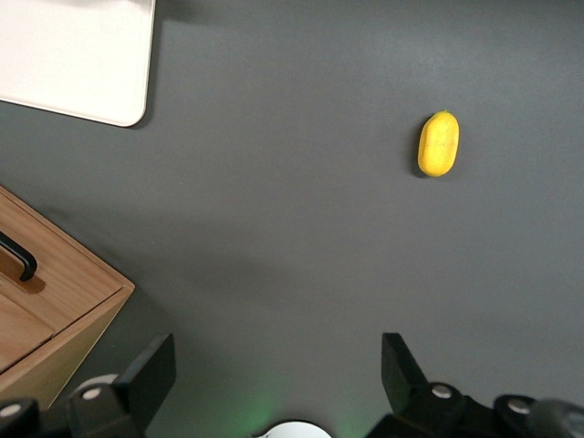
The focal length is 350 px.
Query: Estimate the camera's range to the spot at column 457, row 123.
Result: Close to 19.4 inches.
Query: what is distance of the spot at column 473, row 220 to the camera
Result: It's roughly 20.7 inches from the lens.
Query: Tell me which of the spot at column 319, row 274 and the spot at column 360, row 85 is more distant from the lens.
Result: That would be the spot at column 319, row 274.
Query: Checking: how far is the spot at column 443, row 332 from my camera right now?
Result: Roughly 22.7 inches from the viewpoint.
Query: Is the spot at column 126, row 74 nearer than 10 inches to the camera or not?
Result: no
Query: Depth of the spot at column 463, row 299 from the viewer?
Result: 22.0 inches from the camera.
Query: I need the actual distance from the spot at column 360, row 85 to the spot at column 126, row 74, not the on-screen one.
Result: It comes to 13.2 inches.
